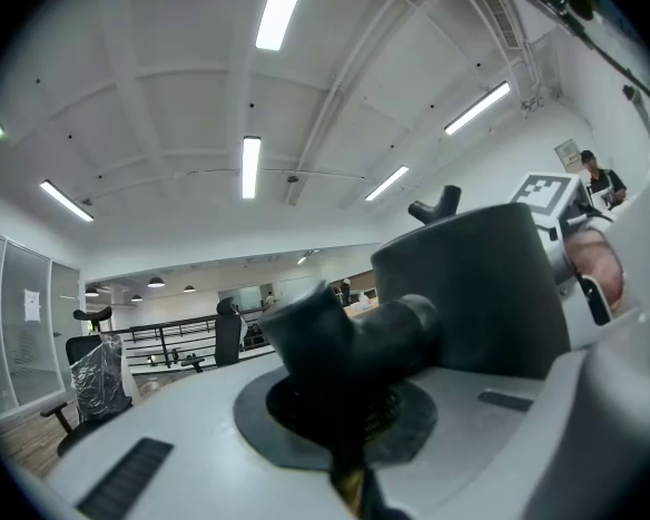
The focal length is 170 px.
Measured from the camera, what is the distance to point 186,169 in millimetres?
2541

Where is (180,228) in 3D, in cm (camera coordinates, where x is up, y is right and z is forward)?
(71.5, -330.2, 313.8)

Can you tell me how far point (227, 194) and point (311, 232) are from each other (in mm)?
2266

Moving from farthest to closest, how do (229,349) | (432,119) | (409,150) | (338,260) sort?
(338,260), (409,150), (432,119), (229,349)

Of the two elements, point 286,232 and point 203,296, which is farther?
point 203,296

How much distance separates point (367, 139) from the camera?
2741 millimetres

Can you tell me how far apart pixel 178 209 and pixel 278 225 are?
2504 mm

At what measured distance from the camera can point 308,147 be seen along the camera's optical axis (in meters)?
2.693

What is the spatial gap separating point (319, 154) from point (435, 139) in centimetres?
241.7

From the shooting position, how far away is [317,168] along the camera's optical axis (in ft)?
11.026

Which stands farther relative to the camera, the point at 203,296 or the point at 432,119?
the point at 203,296

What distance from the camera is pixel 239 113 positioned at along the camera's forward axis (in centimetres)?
187.9

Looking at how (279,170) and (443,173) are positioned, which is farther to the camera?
(443,173)

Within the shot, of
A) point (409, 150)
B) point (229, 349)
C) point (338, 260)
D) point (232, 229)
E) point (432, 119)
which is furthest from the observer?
point (338, 260)

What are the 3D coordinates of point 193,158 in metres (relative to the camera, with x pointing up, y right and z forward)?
(1.903, -2.475, 2.395)

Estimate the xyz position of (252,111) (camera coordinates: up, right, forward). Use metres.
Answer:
(2.252, -1.109, 1.945)

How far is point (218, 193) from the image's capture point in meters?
3.343

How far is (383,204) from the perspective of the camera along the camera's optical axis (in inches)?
191.91

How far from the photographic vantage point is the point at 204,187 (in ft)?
10.066

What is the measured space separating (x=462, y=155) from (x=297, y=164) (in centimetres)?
372.0

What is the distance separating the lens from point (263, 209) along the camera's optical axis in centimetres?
404.8

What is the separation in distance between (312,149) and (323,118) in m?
0.666

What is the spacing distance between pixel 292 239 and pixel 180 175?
107.30 inches
